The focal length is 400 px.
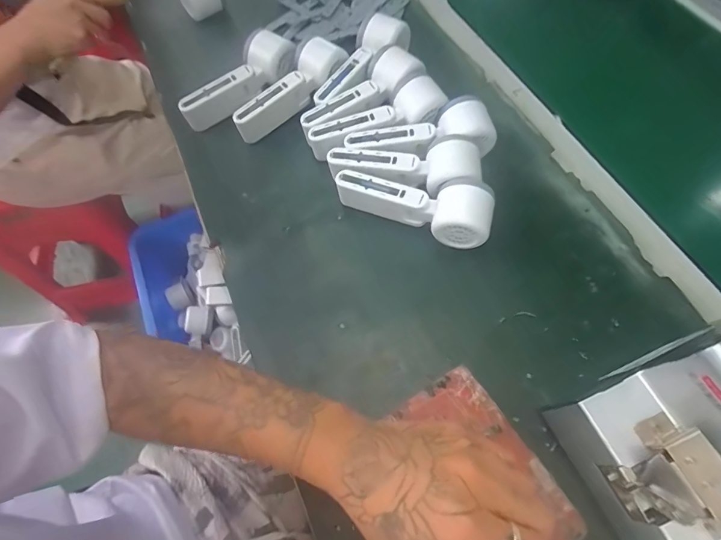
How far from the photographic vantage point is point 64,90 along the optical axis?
2.373 feet

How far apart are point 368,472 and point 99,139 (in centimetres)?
82.6

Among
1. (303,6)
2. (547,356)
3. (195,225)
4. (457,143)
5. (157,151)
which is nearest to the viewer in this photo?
(547,356)

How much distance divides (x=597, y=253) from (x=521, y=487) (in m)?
0.27

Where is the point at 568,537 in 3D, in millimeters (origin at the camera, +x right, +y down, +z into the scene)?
(150, 193, 290)

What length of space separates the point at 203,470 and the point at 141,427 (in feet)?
0.73

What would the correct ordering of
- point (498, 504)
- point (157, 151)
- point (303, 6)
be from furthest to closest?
point (157, 151) → point (303, 6) → point (498, 504)

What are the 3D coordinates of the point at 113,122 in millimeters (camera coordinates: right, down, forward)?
(-481, -287, 783)

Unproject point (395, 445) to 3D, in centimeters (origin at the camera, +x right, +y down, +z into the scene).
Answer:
(2.4, 11.8, 27.0)

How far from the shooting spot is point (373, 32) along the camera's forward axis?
51.0cm

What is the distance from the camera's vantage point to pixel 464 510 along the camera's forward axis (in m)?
0.23

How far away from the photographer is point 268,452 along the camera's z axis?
0.28m

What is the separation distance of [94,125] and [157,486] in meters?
0.66

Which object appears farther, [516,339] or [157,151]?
[157,151]

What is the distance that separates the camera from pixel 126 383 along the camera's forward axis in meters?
0.30

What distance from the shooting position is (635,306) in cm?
39.2

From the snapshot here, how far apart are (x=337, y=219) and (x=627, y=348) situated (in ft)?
1.03

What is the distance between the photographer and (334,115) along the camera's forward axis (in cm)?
46.4

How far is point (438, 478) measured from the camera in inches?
9.56

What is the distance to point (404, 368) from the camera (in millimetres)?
389

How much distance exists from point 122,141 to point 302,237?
596 mm

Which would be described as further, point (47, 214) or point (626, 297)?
point (47, 214)

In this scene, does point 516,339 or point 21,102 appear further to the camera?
point 21,102
